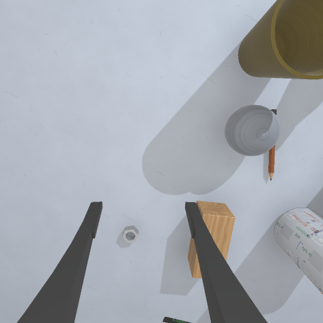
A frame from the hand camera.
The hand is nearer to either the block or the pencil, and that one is the block.
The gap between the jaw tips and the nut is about 20 cm.
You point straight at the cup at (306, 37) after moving 16 cm right and 9 cm up.
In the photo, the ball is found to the right of the gripper.
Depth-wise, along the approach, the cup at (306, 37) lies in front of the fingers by 15 cm.
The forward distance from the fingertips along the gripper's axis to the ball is 11 cm.
